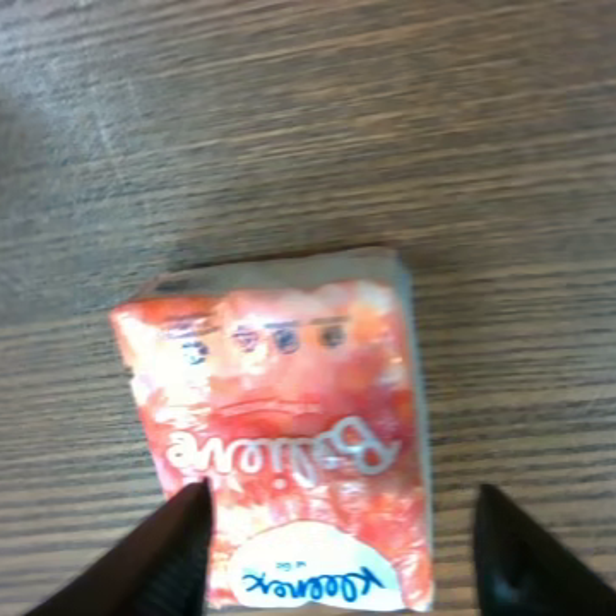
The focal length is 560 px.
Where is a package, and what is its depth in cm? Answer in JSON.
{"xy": [269, 343], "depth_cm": 9.4}
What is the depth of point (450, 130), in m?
0.106
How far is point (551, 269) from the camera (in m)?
0.113
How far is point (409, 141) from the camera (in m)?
0.108
